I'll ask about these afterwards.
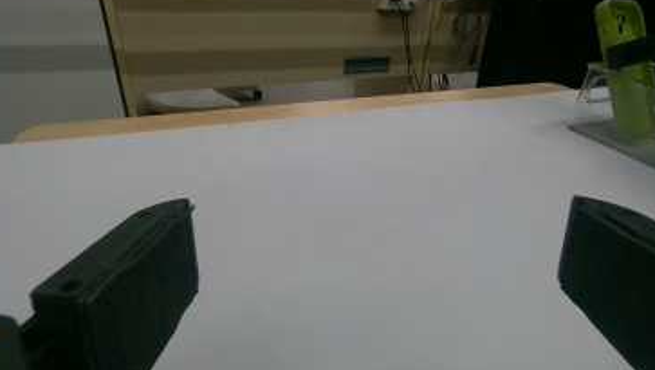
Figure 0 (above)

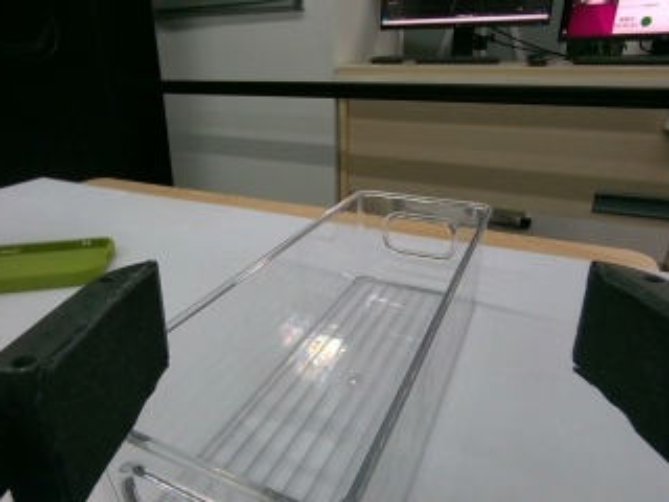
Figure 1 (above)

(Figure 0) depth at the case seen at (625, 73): 40.1 cm
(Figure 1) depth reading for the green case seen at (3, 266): 39.0 cm
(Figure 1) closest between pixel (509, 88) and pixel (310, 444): pixel (310, 444)
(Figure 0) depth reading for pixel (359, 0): 143.8 cm
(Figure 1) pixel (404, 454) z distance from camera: 15.9 cm
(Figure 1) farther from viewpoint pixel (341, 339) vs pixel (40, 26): pixel (40, 26)
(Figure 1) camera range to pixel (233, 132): 171.0 cm
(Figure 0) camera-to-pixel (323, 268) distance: 22.9 cm
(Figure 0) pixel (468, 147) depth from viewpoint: 38.7 cm
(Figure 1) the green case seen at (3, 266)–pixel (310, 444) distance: 33.9 cm
